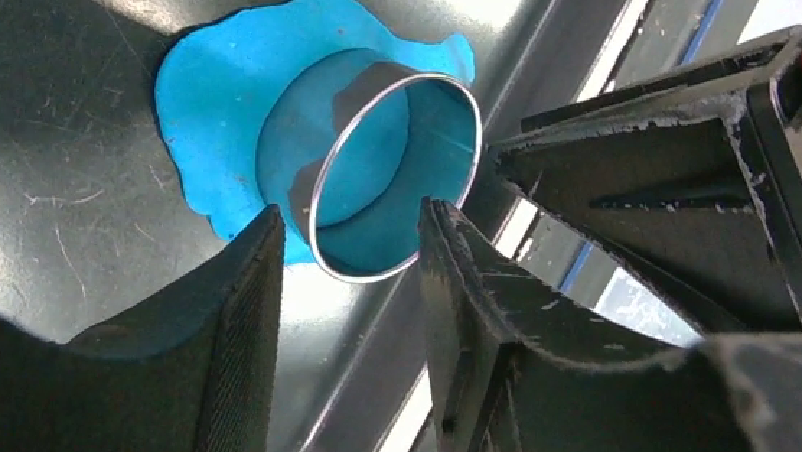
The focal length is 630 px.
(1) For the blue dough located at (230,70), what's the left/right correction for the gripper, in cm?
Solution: 3.7cm left
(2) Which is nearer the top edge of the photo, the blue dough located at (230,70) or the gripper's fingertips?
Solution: the blue dough located at (230,70)
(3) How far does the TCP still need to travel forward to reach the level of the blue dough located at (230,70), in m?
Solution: roughly 0.047m
